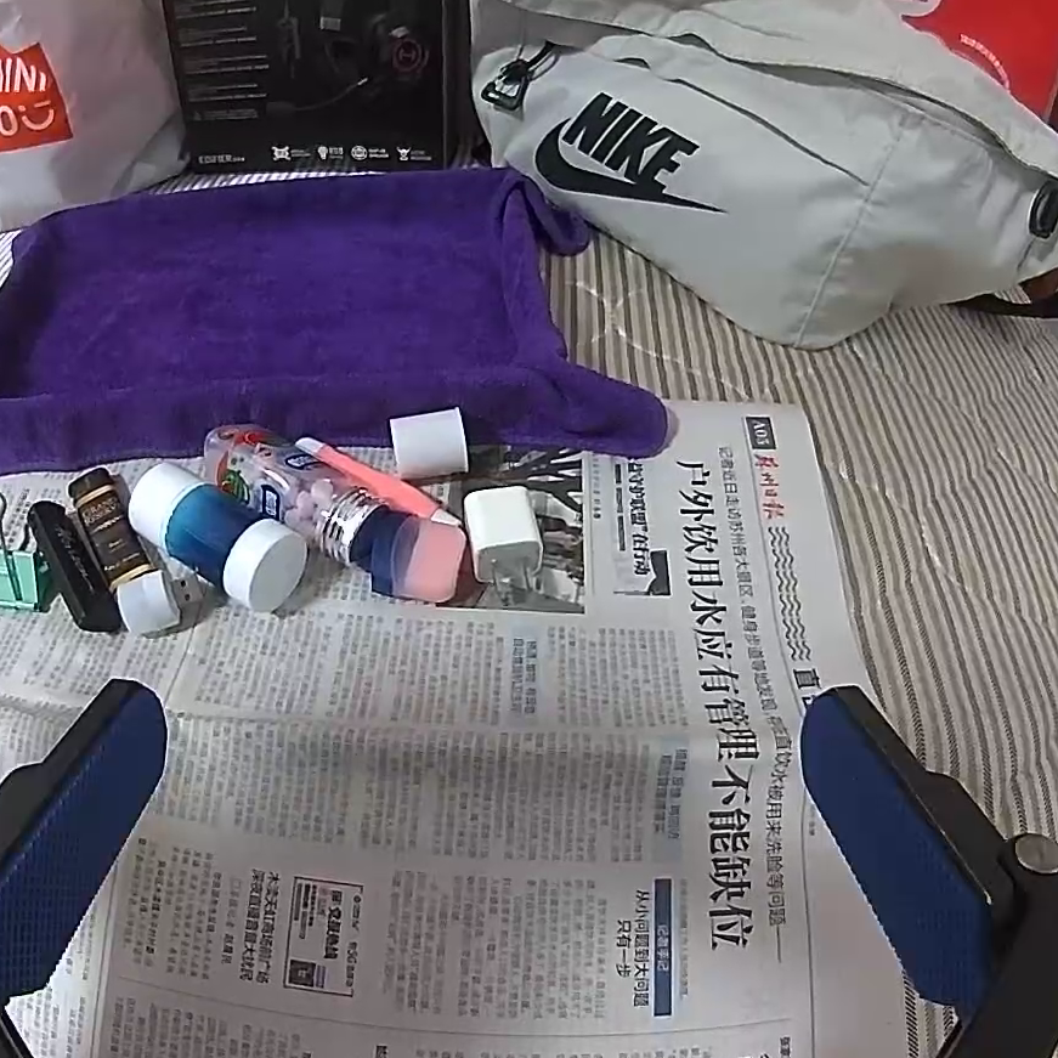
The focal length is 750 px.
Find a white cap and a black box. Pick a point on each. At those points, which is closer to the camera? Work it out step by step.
White cap: at (270, 560), depth ~ 27.3 cm
Black box: at (317, 6), depth ~ 43.3 cm
Depths: 27.3 < 43.3
Answer: white cap
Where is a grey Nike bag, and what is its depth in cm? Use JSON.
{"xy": [742, 116], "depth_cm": 35.1}
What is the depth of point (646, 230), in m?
0.424
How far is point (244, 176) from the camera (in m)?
0.539
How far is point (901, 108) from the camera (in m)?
0.288
